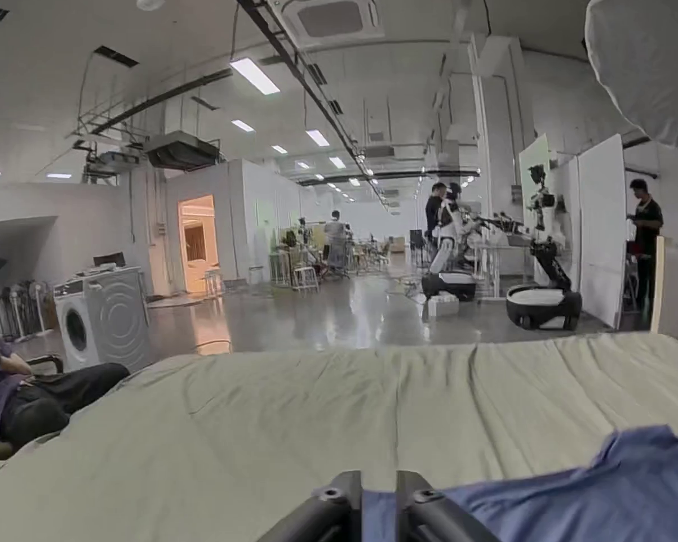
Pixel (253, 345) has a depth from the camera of 310.4 cm.
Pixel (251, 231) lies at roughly 703.2 cm from the camera.
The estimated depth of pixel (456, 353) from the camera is 89.2 cm.
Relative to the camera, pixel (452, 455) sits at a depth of 43.5 cm.
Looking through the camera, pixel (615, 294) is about 213.4 cm away.
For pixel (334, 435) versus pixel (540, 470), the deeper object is pixel (334, 435).
